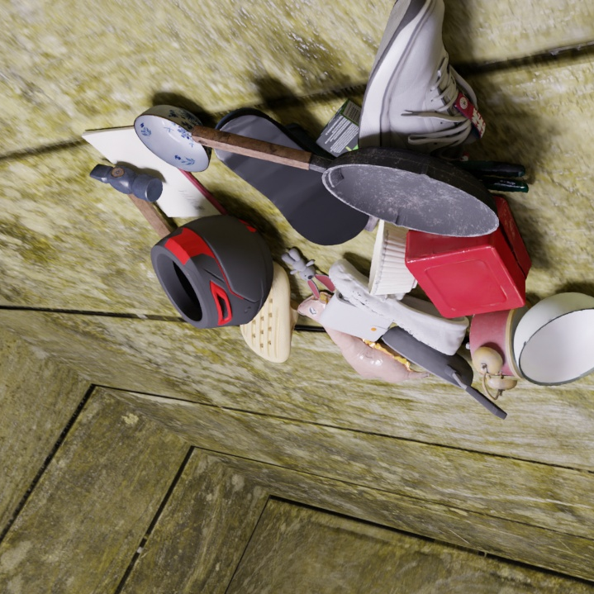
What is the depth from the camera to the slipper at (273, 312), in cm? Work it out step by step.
Edge pixels: (287, 274), (249, 347)
Actual span across the line of sight ≈ 15.8 cm
Span in pixels = √((287 - 249)² + (347 - 274)²) = 82 px
Focal length ≈ 760 px
Depth = focal length × actual span / span in pixels = 760 × 15.8 / 82 = 146.4 cm
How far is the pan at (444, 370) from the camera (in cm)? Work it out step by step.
Edge pixels: (382, 335), (507, 415)
Actual span across the line of sight ≈ 24.3 cm
Span in pixels = √((507 - 382)² + (415 - 335)²) = 148 px
Depth = focal length × actual span / span in pixels = 760 × 24.3 / 148 = 124.8 cm
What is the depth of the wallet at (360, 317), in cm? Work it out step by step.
Edge pixels: (324, 307), (382, 335)
Actual span across the line of sight ≈ 11.3 cm
Span in pixels = √((382 - 324)² + (335 - 307)²) = 64 px
Depth = focal length × actual span / span in pixels = 760 × 11.3 / 64 = 134.2 cm
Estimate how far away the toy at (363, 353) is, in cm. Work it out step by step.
Edge pixels: (299, 304), (414, 380)
Actual span across the line of sight ≈ 26.2 cm
Span in pixels = √((414 - 299)² + (380 - 304)²) = 138 px
Depth = focal length × actual span / span in pixels = 760 × 26.2 / 138 = 144.3 cm
